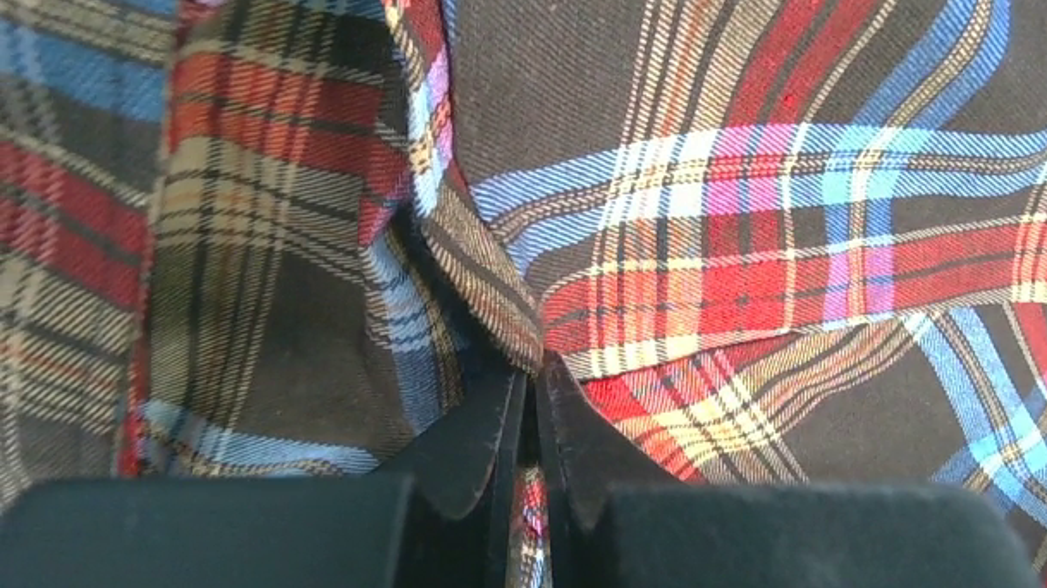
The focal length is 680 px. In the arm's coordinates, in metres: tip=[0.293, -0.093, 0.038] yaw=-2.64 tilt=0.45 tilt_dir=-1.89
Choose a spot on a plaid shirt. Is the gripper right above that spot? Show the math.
Plaid shirt: at (734, 136)
Where the gripper would land: (530, 363)
Error right in the picture ≈ 0.044 m
Error up in the picture ≈ 0.048 m
Picture right, in the arm's axes = (cos(yaw), sin(yaw)) = (cos(-2.64), sin(-2.64)) = (-0.877, -0.481)
Picture up, in the arm's axes = (-sin(yaw), cos(yaw)) = (0.481, -0.877)
Move = error right × picture right + error up × picture up = 0.044 × (-0.877, -0.481) + 0.048 × (0.481, -0.877) = (-0.015, -0.063) m
Target = tip + move = (0.293, -0.093) + (-0.015, -0.063) = (0.278, -0.156) m
Length of the move = √((-0.015)² + (-0.063)²) = 0.065 m
Lined up (within 0.02 m)? 0.065 ≥ 0.02, so no
